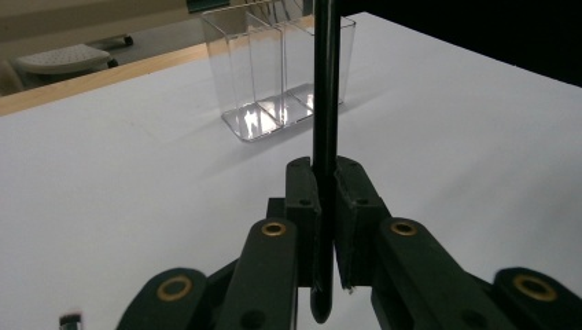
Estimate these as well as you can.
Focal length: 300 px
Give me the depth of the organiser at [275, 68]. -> 9.7 inches
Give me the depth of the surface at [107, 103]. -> 12.9 inches
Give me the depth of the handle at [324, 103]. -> 3.0 inches
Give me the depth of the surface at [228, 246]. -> 8.0 inches
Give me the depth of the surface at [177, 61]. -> 17.6 inches
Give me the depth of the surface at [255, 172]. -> 10.0 inches
